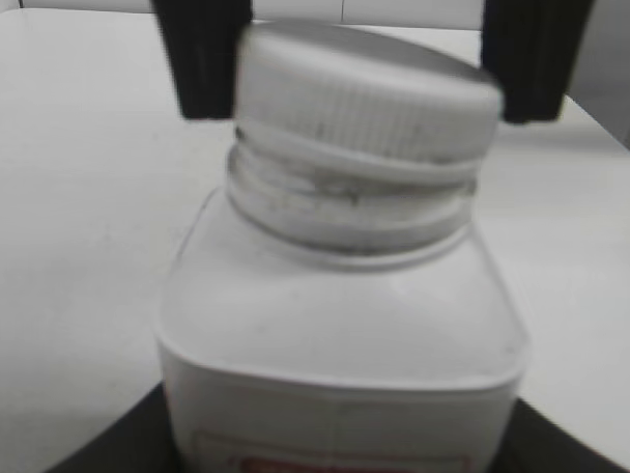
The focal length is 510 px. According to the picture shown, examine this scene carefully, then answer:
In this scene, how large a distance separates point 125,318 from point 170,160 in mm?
131

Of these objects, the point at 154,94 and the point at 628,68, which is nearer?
the point at 154,94

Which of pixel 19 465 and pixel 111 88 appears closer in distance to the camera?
pixel 19 465

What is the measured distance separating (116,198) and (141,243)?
43 mm

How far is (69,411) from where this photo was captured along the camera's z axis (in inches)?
6.24

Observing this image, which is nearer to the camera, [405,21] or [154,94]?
[154,94]

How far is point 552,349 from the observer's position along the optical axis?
193mm

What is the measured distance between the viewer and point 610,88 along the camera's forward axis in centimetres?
63.6

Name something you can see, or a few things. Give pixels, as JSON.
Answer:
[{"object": "cap", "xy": [367, 87]}]

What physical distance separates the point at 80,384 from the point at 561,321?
0.179 m

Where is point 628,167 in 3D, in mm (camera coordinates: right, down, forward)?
(197, -43, 322)

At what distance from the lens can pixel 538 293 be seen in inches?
8.65

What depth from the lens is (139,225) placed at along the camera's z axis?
243 mm

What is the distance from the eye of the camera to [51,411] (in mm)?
158

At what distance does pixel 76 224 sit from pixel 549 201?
0.807 feet

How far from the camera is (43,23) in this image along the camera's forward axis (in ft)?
1.684

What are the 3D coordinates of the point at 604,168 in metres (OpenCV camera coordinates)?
(0.181, -0.043, 0.321)

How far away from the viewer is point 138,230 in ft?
0.786
